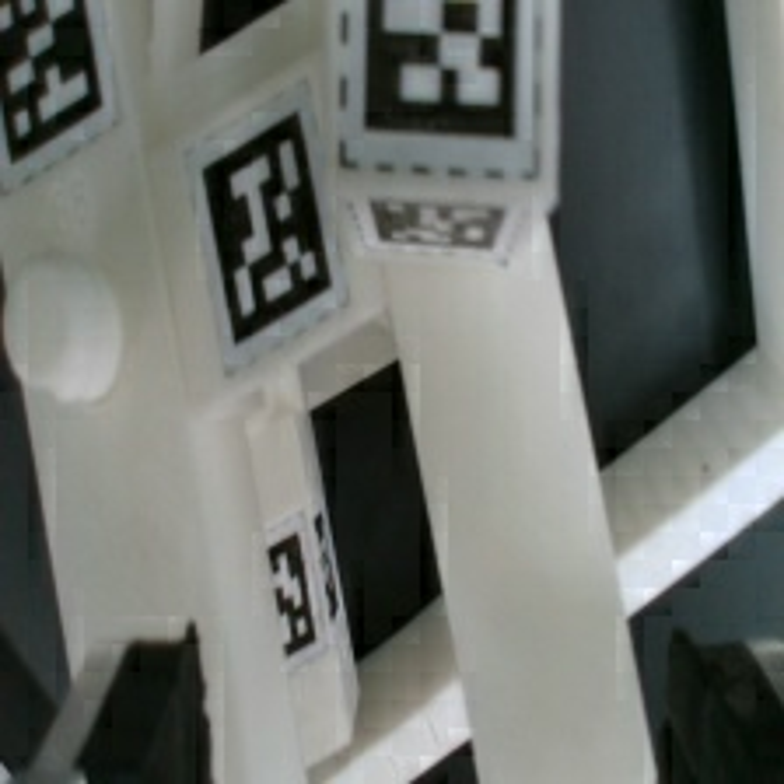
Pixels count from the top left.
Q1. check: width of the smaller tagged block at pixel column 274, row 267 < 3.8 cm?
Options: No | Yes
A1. Yes

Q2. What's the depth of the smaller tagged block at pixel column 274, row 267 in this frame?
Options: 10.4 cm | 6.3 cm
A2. 10.4 cm

